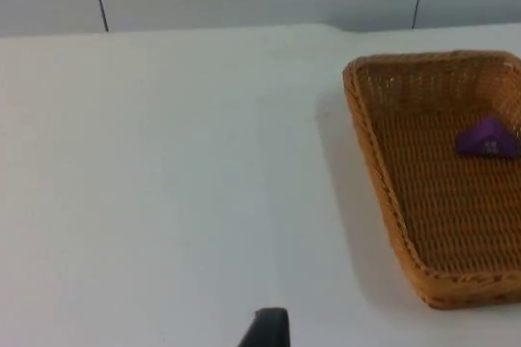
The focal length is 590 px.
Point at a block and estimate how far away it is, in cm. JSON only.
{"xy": [486, 138], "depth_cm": 58.8}
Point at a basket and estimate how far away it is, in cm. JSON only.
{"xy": [378, 162], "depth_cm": 51.8}
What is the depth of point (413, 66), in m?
0.627
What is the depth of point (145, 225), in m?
0.537
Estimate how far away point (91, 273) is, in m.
0.498
